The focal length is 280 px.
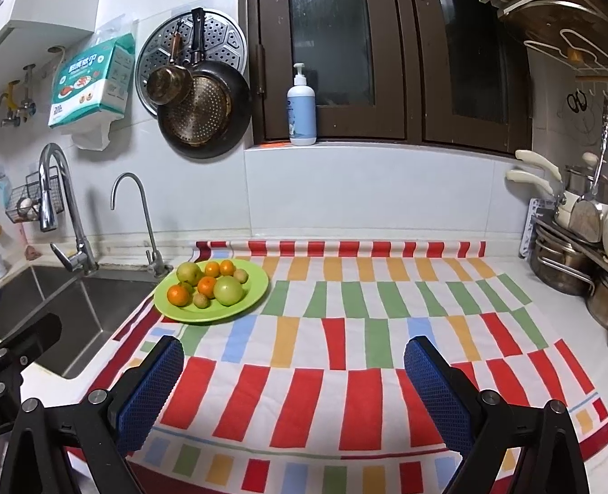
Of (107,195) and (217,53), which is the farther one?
(107,195)

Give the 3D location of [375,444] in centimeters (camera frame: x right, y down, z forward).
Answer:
(7.5, 19.9, 22.6)

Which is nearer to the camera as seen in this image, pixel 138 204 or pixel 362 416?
pixel 362 416

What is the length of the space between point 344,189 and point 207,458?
0.548m

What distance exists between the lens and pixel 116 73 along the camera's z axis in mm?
444

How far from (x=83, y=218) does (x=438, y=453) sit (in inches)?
39.83

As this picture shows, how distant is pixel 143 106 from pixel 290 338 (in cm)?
63.0

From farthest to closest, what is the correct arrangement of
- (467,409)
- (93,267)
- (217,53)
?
(93,267), (217,53), (467,409)

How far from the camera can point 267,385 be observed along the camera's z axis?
0.309 meters

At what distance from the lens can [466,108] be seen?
1.809 ft

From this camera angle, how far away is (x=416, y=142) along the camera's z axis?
1.978 feet

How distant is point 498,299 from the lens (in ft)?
1.431

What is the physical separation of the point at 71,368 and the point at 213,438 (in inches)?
11.82

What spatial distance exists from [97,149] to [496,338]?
0.955 meters

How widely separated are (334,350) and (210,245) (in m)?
0.418

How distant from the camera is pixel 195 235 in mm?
667

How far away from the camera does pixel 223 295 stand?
0.443 meters

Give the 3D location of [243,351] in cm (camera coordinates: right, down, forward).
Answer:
(-8.3, 14.6, 36.3)

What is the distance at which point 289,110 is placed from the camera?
554mm

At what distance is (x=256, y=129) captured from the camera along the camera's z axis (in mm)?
620

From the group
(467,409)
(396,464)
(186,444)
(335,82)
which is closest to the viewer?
(467,409)

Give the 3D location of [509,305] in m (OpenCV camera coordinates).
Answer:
(0.390, 0.106, 0.414)

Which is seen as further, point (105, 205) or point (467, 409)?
point (105, 205)
